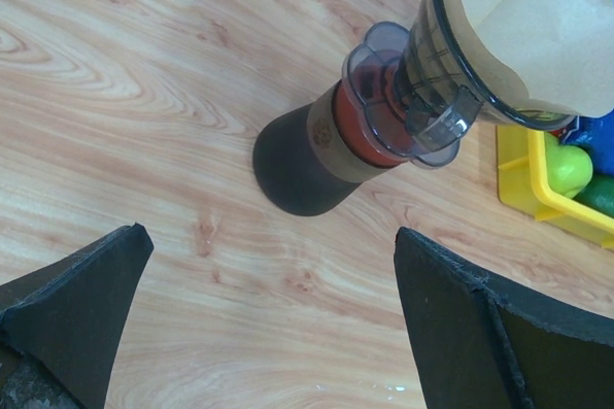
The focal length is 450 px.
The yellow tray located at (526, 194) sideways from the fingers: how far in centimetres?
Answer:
27.2 to the right
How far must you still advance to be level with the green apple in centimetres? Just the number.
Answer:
22.5
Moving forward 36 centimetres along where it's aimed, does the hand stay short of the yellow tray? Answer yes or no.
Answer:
no
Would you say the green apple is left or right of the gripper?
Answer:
right
